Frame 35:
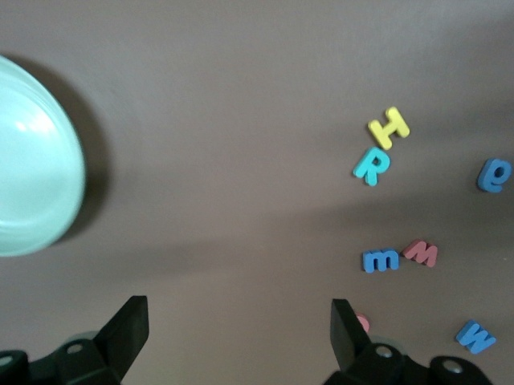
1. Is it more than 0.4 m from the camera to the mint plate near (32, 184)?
No
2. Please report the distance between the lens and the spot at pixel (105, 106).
0.305 m
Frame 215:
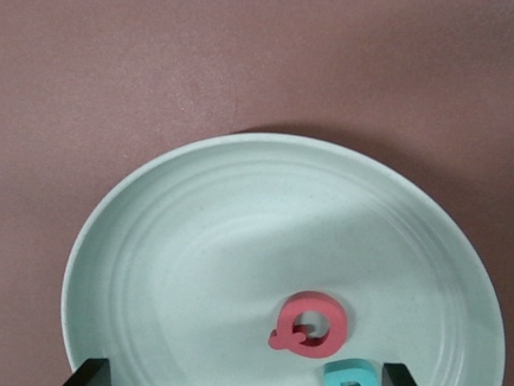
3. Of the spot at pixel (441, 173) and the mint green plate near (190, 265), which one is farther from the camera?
The mint green plate near (190, 265)
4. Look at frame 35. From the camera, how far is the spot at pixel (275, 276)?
0.352 m
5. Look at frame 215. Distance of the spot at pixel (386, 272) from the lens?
0.205 m
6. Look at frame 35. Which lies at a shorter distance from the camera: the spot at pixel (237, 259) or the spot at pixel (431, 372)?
The spot at pixel (431, 372)
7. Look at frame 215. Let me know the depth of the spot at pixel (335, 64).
0.194 m
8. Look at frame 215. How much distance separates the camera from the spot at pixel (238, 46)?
0.200 m
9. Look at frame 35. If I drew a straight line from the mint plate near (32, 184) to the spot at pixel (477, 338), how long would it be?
0.521 m
